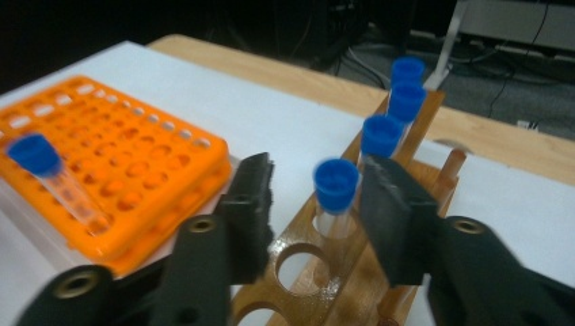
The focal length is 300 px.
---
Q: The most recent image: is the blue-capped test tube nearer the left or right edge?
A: left
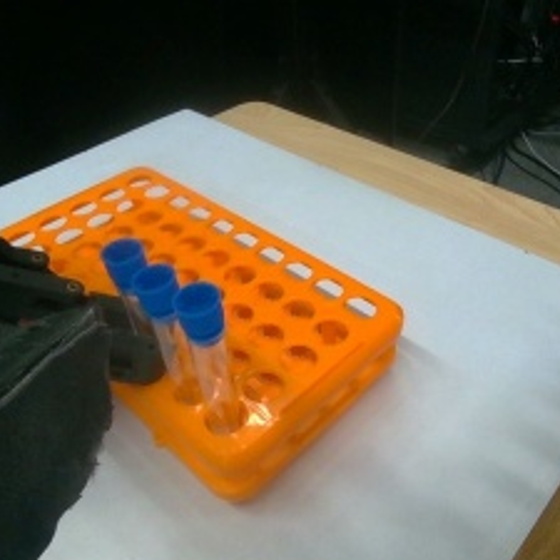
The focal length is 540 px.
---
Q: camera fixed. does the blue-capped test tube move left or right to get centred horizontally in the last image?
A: right
